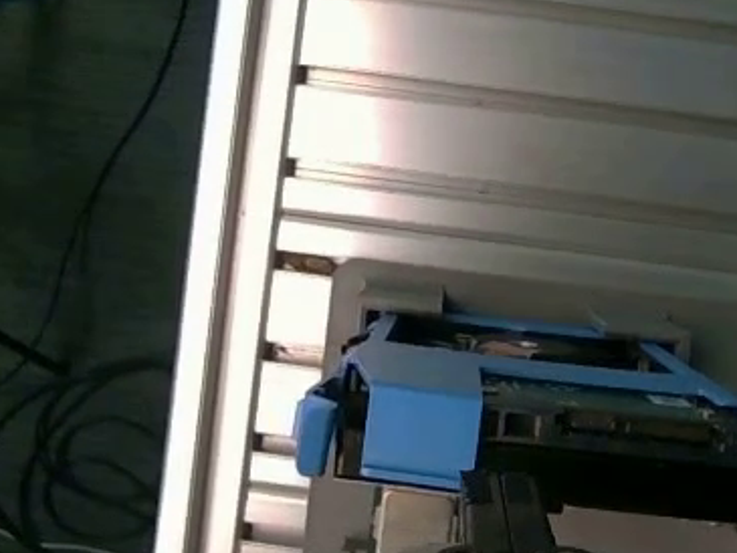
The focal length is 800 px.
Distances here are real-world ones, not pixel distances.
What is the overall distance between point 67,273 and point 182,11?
426 mm

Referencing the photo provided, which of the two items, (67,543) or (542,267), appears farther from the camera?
(67,543)

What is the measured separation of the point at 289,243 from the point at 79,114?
0.97m

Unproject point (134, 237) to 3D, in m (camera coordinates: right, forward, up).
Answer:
(-0.345, 1.219, 0.060)

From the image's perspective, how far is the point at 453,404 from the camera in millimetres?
185

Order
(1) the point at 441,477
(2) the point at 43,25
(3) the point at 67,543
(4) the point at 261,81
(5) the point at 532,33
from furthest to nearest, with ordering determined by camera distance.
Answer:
(3) the point at 67,543 > (2) the point at 43,25 > (4) the point at 261,81 > (5) the point at 532,33 > (1) the point at 441,477

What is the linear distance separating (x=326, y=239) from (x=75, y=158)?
3.207 ft

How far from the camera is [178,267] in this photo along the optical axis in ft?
3.99

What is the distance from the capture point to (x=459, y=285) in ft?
1.11

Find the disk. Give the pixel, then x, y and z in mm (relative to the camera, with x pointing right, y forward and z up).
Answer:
[608,420], at (57, 187, -34)

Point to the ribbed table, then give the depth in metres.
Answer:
(709, 13), 0.317 metres

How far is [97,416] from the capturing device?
1.26 metres

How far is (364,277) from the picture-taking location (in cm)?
33.9

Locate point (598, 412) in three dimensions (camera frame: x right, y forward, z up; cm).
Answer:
(5.4, 18.8, -3.2)

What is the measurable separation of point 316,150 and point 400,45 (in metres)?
0.06

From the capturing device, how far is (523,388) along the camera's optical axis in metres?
0.20

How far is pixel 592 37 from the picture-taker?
1.061ft

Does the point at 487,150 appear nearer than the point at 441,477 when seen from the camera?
No

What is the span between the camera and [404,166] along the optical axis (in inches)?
13.35
